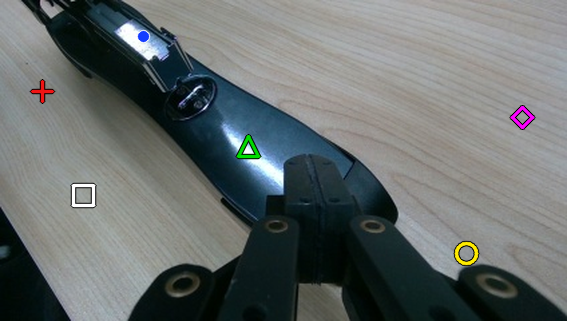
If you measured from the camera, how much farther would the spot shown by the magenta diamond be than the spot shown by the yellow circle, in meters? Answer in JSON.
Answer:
{"estimate_m": 0.022}
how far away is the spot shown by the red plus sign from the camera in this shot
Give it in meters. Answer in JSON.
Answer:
{"estimate_m": 0.184}
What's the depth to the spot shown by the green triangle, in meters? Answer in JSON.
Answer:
{"estimate_m": 0.129}
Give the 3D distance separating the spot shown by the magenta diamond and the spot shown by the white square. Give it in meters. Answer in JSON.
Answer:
{"estimate_m": 0.214}
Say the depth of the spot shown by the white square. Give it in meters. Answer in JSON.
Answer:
{"estimate_m": 0.145}
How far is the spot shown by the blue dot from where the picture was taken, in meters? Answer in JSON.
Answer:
{"estimate_m": 0.128}
